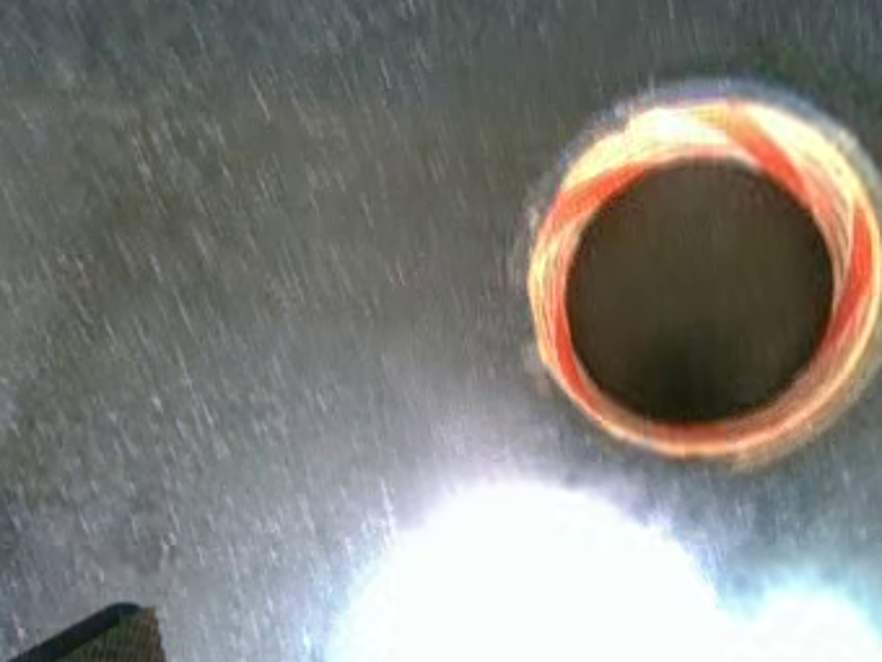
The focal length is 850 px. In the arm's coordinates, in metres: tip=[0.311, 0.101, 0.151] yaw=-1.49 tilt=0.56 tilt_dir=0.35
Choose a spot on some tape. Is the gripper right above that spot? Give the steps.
Tape: at (712, 133)
Spot straight below the gripper: (643, 484)
Gap right in the picture: about 0.017 m
Gap up in the picture: about 0.091 m
Picture right, in the arm's axes = (cos(yaw), sin(yaw)) = (cos(-1.49), sin(-1.49)) = (0.081, -0.997)
Picture up, in the arm's axes = (-sin(yaw), cos(yaw)) = (0.997, 0.081)
Move = gap right * picture right + gap up * picture up = 0.017 * (0.081, -0.997) + 0.091 * (0.997, 0.081) = (0.092, -0.010) m
Goal = tip + move = (0.311, 0.101) + (0.092, -0.010) = (0.403, 0.091) m
Length of the move = sqrt(0.092^2 + (-0.010)^2) = 0.093 m
Lined up (within 0.02 m)? 0.093 >= 0.02, so no
